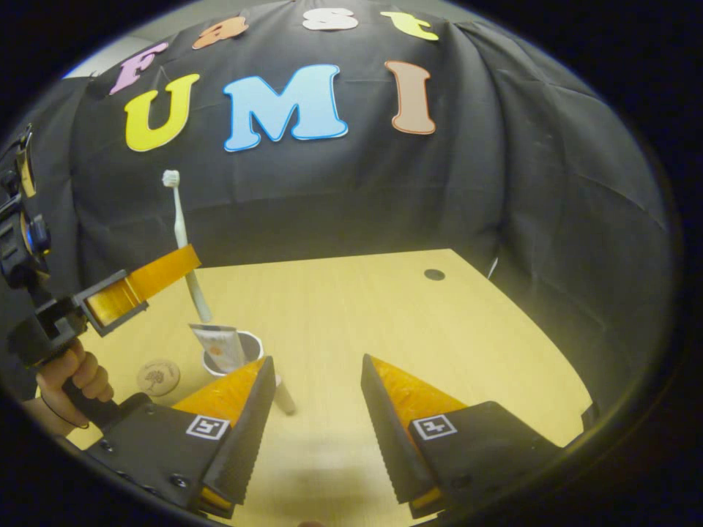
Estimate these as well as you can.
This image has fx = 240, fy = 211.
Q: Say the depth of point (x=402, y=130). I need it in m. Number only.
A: 0.55
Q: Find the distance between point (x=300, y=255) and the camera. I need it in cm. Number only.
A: 66
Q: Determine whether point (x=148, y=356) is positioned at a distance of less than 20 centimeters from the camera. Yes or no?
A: no
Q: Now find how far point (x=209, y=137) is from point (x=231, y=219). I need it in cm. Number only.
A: 29
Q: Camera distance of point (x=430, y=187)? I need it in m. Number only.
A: 0.63
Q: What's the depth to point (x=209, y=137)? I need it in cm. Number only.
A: 49
